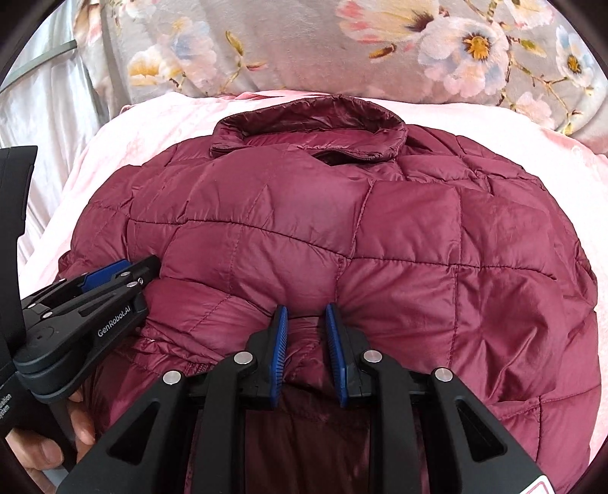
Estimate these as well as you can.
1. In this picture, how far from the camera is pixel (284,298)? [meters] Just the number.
0.120
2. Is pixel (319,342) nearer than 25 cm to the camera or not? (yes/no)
yes
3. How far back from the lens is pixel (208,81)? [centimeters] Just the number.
42.1
